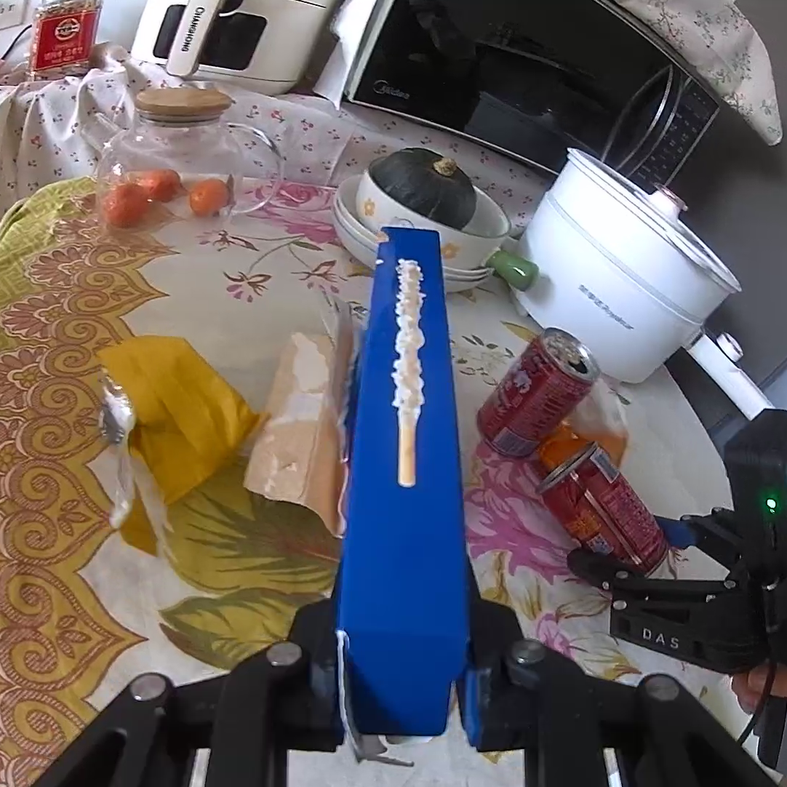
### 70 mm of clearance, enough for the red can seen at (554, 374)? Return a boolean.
True

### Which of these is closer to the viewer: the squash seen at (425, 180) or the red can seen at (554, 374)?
red can

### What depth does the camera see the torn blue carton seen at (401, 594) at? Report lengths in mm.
81

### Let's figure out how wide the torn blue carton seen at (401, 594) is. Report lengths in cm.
2.4

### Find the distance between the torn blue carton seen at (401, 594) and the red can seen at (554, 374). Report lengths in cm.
21.0

